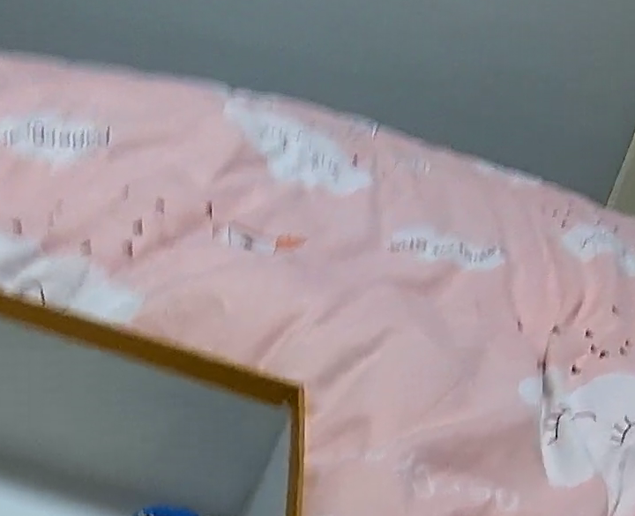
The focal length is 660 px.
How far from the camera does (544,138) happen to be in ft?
6.96

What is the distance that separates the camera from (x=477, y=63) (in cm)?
204.7

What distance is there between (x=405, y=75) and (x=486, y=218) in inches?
47.03

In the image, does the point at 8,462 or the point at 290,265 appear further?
the point at 290,265

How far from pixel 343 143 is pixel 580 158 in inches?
53.83

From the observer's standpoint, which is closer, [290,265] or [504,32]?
[290,265]

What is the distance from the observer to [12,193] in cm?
66.7

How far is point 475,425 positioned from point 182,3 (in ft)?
6.30

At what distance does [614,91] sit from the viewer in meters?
2.02

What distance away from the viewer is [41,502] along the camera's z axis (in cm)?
33.3

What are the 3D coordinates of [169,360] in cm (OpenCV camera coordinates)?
(-7.6, 5.2, 32.9)

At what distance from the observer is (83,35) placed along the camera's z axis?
2.06 metres

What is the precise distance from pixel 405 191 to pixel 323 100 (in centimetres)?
117.2

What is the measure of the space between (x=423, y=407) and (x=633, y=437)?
0.21 metres

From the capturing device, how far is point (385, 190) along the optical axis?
99.1 centimetres

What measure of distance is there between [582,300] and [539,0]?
1.53m

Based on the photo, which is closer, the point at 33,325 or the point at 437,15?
the point at 33,325

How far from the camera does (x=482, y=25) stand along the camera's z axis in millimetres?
1997

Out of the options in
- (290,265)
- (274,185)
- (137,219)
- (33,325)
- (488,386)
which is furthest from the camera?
(274,185)

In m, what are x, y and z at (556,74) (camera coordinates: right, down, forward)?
(0.786, -0.627, 2.028)

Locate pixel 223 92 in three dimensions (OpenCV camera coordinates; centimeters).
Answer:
(-14.7, -27.7, 106.2)

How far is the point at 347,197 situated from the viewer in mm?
911

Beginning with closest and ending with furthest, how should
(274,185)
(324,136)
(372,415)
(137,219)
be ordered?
(372,415) < (137,219) < (274,185) < (324,136)
